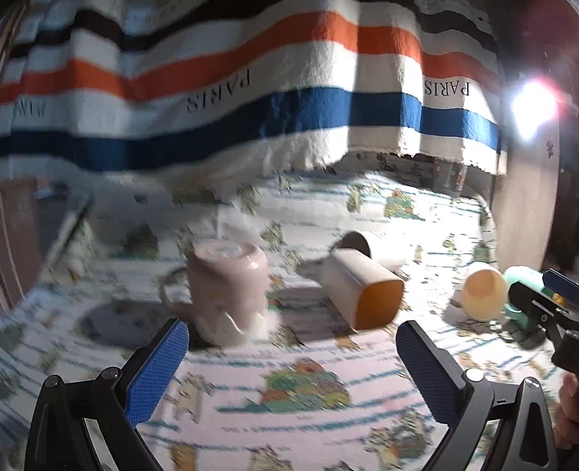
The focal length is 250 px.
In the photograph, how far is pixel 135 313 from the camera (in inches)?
10.22

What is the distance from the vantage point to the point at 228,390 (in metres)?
0.17

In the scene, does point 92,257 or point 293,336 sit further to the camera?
point 92,257

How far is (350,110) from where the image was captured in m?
0.37

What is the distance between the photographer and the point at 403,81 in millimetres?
329

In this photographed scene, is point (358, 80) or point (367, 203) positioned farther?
point (367, 203)

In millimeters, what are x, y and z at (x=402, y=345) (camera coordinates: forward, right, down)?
(95, 52, 50)

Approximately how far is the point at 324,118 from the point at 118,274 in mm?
417

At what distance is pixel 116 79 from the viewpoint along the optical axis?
287mm

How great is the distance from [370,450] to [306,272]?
309 mm

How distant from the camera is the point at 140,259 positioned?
15.17 inches

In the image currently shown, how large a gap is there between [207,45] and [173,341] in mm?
440

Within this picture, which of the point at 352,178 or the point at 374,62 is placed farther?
the point at 352,178

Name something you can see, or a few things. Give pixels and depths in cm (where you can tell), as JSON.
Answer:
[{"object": "green cup", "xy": [527, 282]}, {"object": "cream cup", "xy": [484, 296], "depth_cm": 25.8}, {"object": "pink mug", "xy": [228, 290], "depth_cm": 20.9}, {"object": "beige square cup", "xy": [362, 294], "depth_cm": 25.0}, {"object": "white cup", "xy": [376, 248], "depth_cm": 35.8}]

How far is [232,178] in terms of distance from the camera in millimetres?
326

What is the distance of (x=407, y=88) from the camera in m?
0.33

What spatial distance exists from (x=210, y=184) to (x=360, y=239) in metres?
0.24

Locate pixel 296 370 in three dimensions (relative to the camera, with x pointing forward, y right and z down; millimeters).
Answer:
(205, 7, 125)
